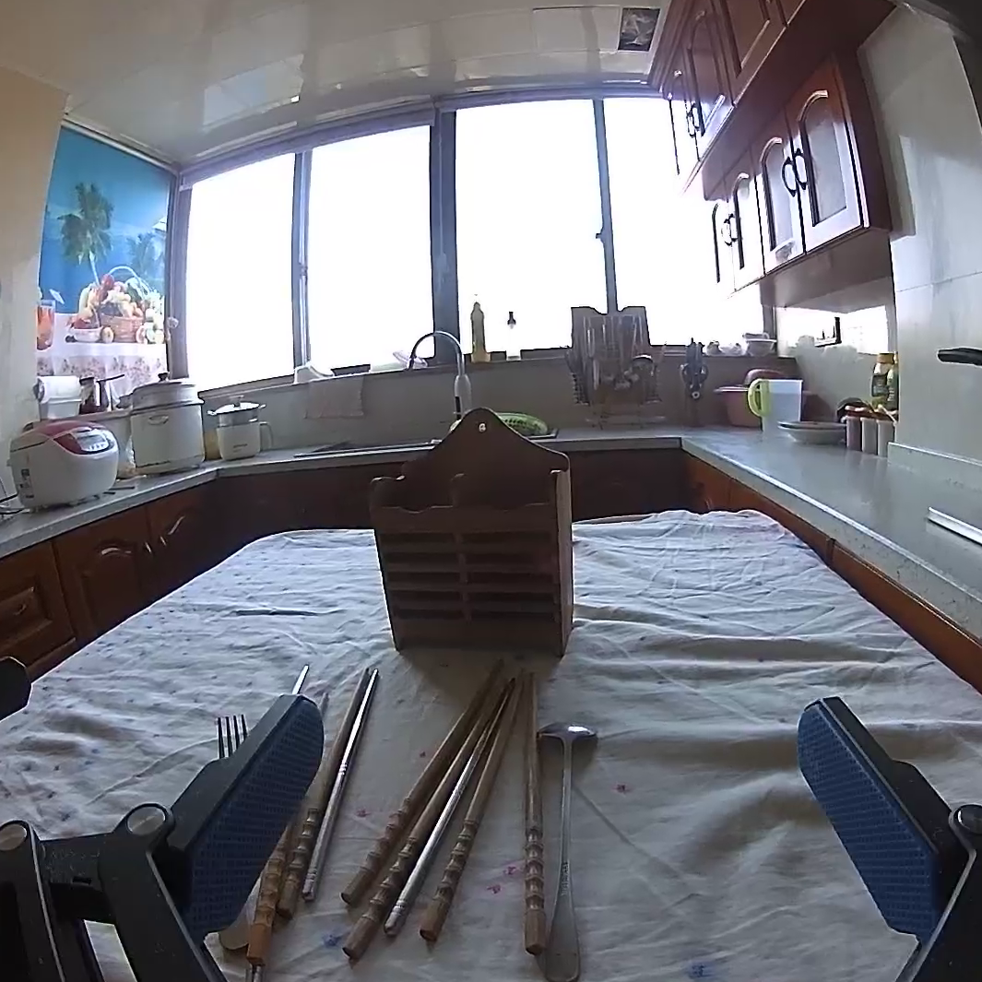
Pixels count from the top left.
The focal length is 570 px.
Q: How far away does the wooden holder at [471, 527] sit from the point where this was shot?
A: 40.9 centimeters
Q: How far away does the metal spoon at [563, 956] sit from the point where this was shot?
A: 16.7 centimeters
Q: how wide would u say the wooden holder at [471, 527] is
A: 14.9 centimeters
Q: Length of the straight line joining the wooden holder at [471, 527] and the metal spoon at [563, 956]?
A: 29.7 centimeters
